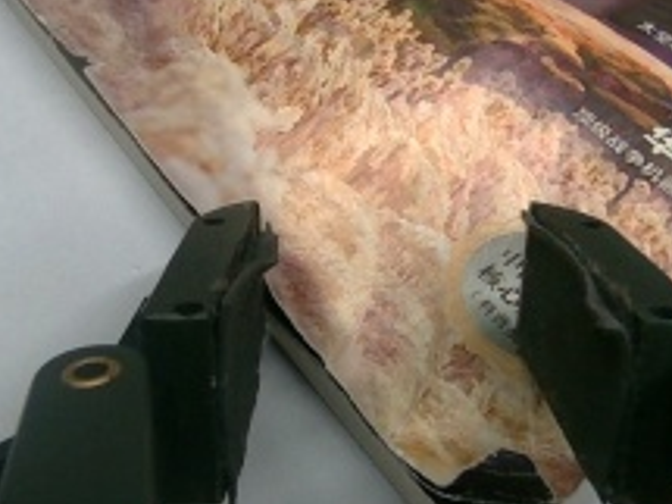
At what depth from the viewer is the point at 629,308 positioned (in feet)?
0.23

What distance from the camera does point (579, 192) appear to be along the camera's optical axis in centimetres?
11.4

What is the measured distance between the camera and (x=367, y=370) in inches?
3.73

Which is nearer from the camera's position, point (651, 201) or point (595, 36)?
point (651, 201)

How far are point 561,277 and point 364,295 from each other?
29 millimetres

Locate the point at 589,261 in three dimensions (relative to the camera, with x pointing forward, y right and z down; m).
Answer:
(0.080, 0.030, 0.001)

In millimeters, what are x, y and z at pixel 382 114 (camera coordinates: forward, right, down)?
(124, 9, -25)

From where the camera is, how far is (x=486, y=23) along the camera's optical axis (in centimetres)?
14.4

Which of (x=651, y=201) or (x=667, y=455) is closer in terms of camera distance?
(x=667, y=455)

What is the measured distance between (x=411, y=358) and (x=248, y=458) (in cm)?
3.1

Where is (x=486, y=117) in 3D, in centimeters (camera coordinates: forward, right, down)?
(12.6, 2.8, -2.5)

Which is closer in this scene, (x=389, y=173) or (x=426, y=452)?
(x=426, y=452)

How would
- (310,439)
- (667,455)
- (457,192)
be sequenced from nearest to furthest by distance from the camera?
(667,455) → (310,439) → (457,192)

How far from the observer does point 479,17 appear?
0.478 ft

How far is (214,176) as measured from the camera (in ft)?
0.36

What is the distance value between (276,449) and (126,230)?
41mm

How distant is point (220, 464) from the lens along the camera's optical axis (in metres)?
0.08

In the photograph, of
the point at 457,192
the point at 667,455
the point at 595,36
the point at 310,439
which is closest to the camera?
the point at 667,455

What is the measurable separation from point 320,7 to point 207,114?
1.65 inches

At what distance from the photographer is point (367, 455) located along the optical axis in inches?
3.63

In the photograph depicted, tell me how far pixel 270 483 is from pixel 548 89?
0.290ft

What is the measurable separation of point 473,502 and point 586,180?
0.192ft

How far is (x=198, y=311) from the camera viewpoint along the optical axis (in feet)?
0.24
